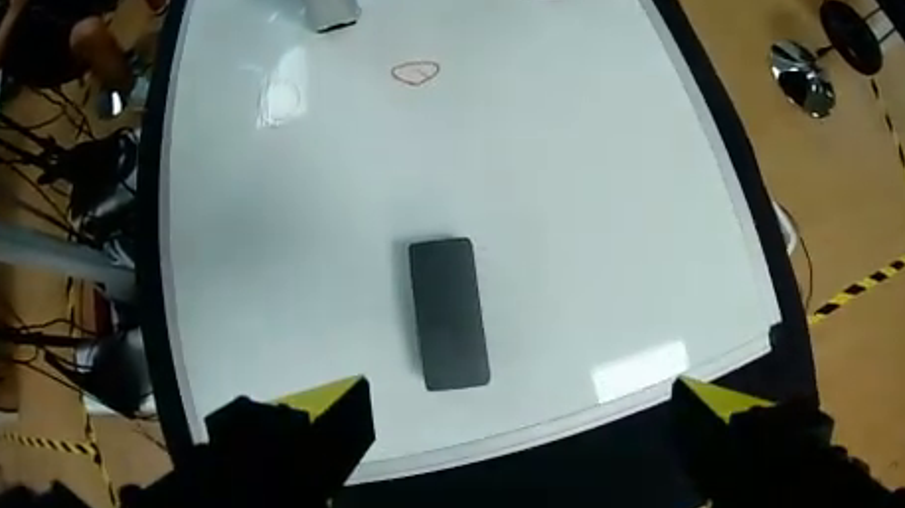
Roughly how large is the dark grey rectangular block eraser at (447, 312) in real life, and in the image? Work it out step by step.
Real size ≈ 10.8 cm
Opposite edges: (438, 242), (458, 389)
Size in pixels = √((458 - 438)² + (389 - 242)²) = 148 px
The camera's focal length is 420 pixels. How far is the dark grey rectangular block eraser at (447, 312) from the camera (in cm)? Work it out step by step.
Depth = focal length · real size / size in pixels = 420 · 10.8 / 148 = 30.6 cm
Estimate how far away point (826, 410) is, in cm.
108.7
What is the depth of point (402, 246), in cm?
33.7
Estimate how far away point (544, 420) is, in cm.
31.5
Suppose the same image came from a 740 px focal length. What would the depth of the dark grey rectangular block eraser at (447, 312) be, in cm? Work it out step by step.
Depth = focal length · real size / size in pixels = 740 · 10.8 / 148 = 54.0 cm
